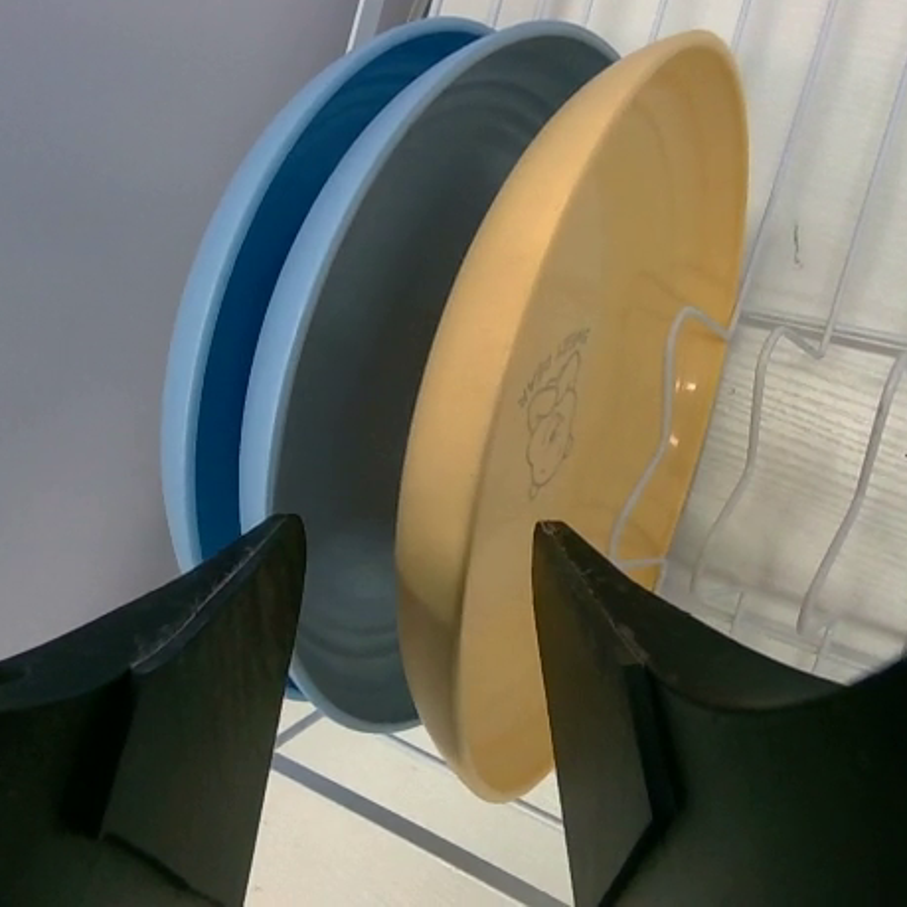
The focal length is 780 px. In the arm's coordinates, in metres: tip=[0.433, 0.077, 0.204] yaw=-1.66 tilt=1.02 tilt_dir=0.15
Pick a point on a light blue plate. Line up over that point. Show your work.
Light blue plate: at (530, 62)
Going straight down, the gripper lands at: (417, 533)
Offset right in the image ≈ 0.015 m
Offset up in the image ≈ 0.109 m
Image right, in the arm's axes = (cos(yaw), sin(yaw)) = (cos(-1.66), sin(-1.66)) = (-0.089, -0.996)
Image up, in the arm's axes = (-sin(yaw), cos(yaw)) = (0.996, -0.089)
Move = offset right * image right + offset up * image up = 0.015 * (-0.089, -0.996) + 0.109 * (0.996, -0.089) = (0.107, -0.025) m
Goal = tip + move = (0.433, 0.077) + (0.107, -0.025) = (0.540, 0.052) m
Distance to move = sqrt(0.107^2 + (-0.025)^2) = 0.110 m
Lined up already (within 0.02 m)? 0.110 >= 0.02, so no
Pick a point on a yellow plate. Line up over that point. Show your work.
Yellow plate: at (641, 194)
Going straight down, the gripper lands at: (417, 533)
Offset right in the image ≈ 0.035 m
Offset up in the image ≈ 0.088 m
Image right, in the arm's axes = (cos(yaw), sin(yaw)) = (cos(-1.66), sin(-1.66)) = (-0.089, -0.996)
Image up, in the arm's axes = (-sin(yaw), cos(yaw)) = (0.996, -0.089)
Move = offset right * image right + offset up * image up = 0.035 * (-0.089, -0.996) + 0.088 * (0.996, -0.089) = (0.085, -0.043) m
Goal = tip + move = (0.433, 0.077) + (0.085, -0.043) = (0.518, 0.034) m
Distance to move = sqrt(0.085^2 + (-0.043)^2) = 0.095 m
Lined up already (within 0.02 m)? 0.095 >= 0.02, so no
